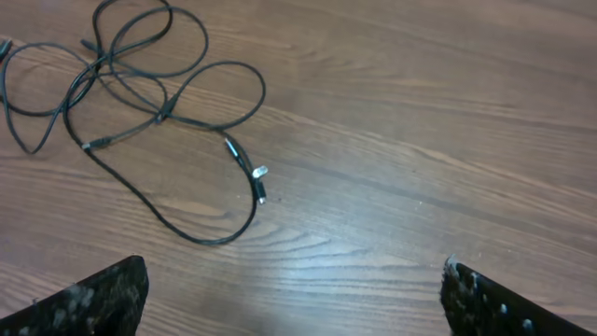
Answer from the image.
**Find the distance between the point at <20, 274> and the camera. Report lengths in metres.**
0.336 m.

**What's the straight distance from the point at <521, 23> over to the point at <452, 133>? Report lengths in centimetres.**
29.4 cm.

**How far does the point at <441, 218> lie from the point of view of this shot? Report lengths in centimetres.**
40.3 cm.

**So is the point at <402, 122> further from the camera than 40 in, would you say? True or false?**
False.

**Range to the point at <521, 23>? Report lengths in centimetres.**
55.1 cm.

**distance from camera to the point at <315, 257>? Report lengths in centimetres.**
37.1 cm.

